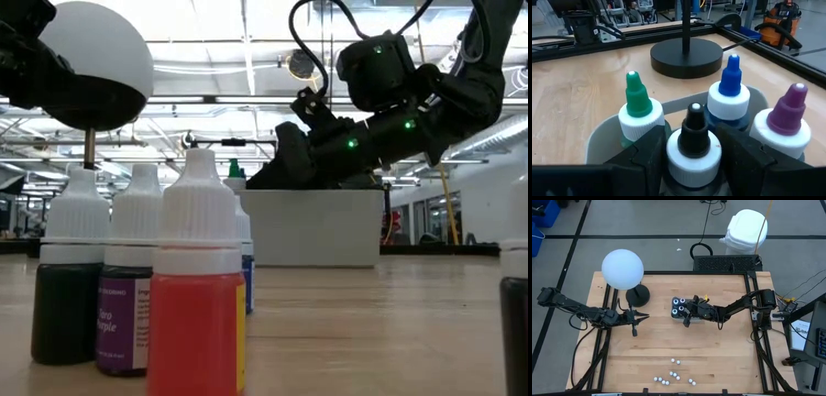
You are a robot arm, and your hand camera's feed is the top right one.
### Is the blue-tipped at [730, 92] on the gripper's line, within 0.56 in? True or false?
false

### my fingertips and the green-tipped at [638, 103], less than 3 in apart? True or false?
true

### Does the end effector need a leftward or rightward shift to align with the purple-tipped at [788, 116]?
right

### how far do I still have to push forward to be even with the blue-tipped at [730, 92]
approx. 0.4 in

